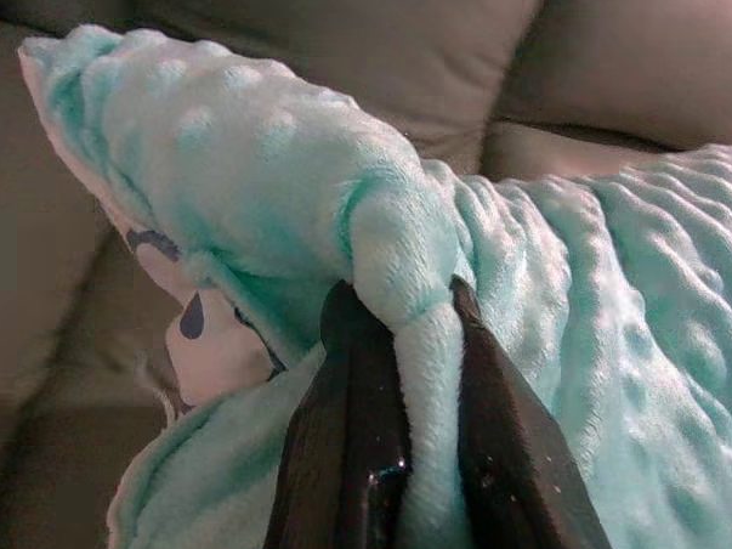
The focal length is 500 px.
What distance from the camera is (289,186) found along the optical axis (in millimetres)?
94

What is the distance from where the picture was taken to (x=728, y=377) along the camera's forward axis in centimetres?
12.8

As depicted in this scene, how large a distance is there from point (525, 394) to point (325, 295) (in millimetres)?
47

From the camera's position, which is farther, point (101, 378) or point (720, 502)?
point (101, 378)

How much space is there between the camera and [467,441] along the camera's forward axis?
61 mm

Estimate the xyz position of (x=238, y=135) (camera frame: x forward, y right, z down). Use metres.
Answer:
(0.104, -0.027, -0.029)

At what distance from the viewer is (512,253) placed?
0.125m

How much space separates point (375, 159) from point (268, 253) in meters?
0.032

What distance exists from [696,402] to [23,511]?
37.6cm

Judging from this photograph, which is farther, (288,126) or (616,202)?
(616,202)

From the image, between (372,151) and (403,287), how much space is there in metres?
0.029

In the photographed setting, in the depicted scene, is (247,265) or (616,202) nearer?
(247,265)

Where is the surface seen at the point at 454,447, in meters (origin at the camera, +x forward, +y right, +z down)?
(0.061, 0.011, 0.022)

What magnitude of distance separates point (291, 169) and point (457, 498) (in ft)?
0.210

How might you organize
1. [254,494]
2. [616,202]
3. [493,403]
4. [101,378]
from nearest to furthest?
1. [493,403]
2. [254,494]
3. [616,202]
4. [101,378]

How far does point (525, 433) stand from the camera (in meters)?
0.060

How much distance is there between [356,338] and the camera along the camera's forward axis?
0.236 feet

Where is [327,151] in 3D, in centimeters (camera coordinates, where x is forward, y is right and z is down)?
(9.2, -0.7, -2.3)

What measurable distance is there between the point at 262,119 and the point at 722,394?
0.438 ft

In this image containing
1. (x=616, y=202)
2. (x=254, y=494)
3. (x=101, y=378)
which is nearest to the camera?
(x=254, y=494)

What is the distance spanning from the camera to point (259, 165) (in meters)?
0.098

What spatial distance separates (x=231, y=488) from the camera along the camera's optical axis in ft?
0.303

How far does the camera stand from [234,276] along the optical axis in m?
0.111
